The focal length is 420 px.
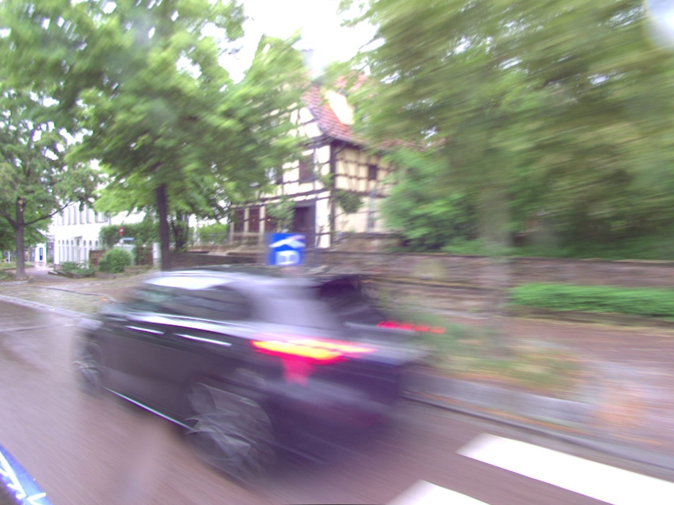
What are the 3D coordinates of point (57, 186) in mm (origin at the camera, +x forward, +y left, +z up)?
(24402, 16279, 3769)

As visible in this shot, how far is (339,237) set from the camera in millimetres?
18455

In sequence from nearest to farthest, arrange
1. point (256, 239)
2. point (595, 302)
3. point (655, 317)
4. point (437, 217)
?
point (655, 317) → point (595, 302) → point (437, 217) → point (256, 239)

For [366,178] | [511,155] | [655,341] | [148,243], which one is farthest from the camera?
[148,243]

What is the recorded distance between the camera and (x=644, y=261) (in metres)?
8.20

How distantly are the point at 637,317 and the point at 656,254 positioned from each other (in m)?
1.63

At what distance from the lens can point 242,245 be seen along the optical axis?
925 inches

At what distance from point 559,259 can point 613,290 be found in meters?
1.39

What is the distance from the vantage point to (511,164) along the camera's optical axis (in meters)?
4.27

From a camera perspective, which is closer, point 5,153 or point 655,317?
point 655,317

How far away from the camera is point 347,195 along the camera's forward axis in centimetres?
1924

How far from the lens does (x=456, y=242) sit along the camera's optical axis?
11.8 meters

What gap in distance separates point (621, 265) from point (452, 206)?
4343 mm

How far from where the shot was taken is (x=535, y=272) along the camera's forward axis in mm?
9150

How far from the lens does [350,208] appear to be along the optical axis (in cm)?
1937

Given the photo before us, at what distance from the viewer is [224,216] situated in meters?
20.9

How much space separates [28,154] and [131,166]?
16071mm

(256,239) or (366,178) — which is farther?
(256,239)

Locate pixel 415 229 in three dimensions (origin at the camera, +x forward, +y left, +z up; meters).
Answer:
(11.38, -2.12, 0.60)

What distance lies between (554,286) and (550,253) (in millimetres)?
795

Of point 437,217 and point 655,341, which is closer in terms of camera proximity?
point 655,341

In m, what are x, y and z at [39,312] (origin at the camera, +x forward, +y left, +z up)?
(12.25, 8.68, -1.72)

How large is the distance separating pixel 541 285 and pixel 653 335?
7.62ft
